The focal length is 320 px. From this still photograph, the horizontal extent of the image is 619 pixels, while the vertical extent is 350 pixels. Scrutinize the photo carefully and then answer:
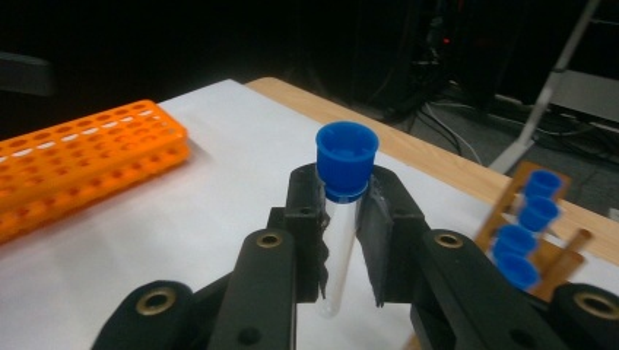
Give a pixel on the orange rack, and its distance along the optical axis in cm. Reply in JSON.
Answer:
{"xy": [79, 171], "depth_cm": 32.0}

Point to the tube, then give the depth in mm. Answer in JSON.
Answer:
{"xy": [343, 219], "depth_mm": 89}

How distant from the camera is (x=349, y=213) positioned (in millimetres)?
89

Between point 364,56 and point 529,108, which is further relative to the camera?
point 529,108

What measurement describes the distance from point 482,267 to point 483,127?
190.6cm

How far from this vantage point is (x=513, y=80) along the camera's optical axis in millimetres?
1835

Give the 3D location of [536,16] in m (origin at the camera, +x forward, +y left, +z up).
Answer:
(1.568, -1.133, 0.787)

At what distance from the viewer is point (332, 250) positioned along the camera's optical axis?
9.5 centimetres

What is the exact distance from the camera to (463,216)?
0.335m

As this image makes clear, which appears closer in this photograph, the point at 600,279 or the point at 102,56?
the point at 600,279

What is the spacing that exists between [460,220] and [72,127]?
0.463 m

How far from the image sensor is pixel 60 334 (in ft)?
0.789

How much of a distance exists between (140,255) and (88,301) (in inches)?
2.06

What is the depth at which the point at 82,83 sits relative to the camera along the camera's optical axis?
0.919 metres

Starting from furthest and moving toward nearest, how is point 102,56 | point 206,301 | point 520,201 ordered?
point 102,56 > point 520,201 > point 206,301

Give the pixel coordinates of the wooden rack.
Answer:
(551, 257)

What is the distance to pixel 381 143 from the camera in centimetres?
48.2

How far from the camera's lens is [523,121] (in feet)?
5.698

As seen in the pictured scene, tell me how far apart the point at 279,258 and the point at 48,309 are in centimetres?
29.8

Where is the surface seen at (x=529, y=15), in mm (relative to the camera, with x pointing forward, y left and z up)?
(1281, -896, 649)
